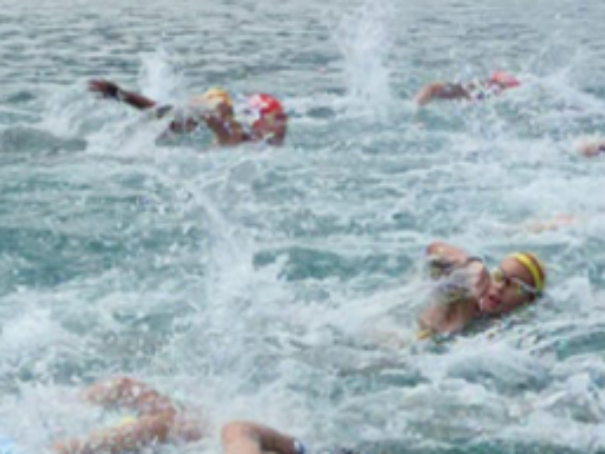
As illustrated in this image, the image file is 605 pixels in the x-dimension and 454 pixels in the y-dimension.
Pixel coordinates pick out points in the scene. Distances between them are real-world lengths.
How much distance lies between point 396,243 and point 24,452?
5.83 metres

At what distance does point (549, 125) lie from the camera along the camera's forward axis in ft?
73.4

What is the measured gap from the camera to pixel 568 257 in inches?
656

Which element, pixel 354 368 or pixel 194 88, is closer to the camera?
pixel 354 368

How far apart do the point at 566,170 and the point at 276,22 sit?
505 inches

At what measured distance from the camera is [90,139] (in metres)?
21.5

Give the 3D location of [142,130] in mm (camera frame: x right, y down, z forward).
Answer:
(-1222, -745, 21520)

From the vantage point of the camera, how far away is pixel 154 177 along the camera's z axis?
19.9 meters

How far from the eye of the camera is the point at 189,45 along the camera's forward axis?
99.3 ft

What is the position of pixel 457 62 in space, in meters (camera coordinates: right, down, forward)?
(1.57, -1.67, 27.79)

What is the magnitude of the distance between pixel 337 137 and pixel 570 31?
8.61 m

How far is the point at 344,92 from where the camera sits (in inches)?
996

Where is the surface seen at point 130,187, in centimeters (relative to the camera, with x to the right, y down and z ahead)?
(-119, -28, 1954)

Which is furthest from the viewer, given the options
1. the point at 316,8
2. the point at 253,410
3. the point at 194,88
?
the point at 316,8

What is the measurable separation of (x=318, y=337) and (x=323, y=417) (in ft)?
5.31

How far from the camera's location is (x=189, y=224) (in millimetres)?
18042

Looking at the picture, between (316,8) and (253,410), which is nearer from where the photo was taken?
(253,410)

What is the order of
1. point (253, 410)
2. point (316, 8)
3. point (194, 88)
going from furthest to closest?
1. point (316, 8)
2. point (194, 88)
3. point (253, 410)

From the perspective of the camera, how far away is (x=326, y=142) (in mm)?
21841

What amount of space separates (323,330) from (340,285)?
1.44 m

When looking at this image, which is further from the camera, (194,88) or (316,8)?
(316,8)

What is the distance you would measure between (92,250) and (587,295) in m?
3.58

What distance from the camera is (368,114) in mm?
23310
